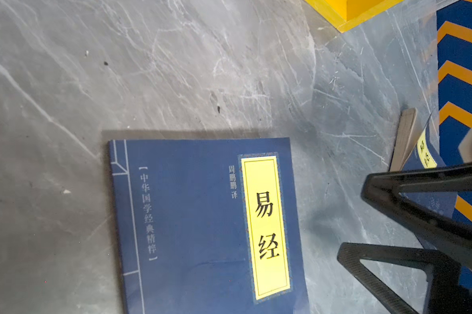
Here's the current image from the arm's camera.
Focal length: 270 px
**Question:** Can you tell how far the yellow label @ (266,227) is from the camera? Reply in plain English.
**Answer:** Along the camera's viewing axis, the yellow label @ (266,227) is 19.3 cm out.

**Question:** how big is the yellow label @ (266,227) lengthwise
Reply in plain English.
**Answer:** From one end to the other, the yellow label @ (266,227) is roughly 9.3 cm.

